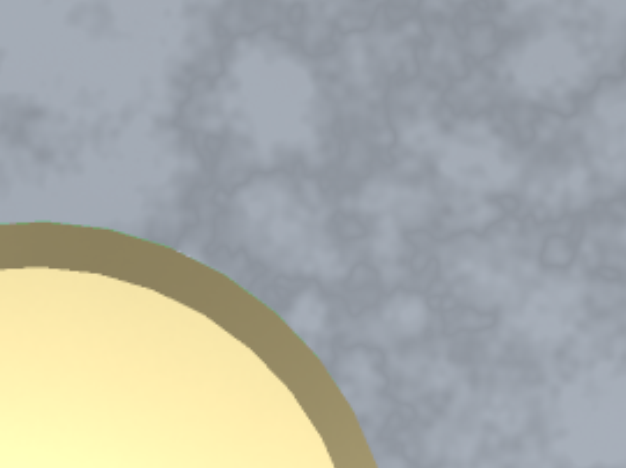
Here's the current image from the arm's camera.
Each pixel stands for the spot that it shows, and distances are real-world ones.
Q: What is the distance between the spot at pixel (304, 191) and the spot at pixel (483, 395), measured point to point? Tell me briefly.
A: Looks like 2.1 in.
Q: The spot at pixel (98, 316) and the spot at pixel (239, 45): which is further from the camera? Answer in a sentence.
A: That's the spot at pixel (239, 45).
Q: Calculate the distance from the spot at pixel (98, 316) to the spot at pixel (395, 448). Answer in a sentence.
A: The distance is about 5.4 in.
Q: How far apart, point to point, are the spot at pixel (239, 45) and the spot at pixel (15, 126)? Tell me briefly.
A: Around 1.8 in, point to point.
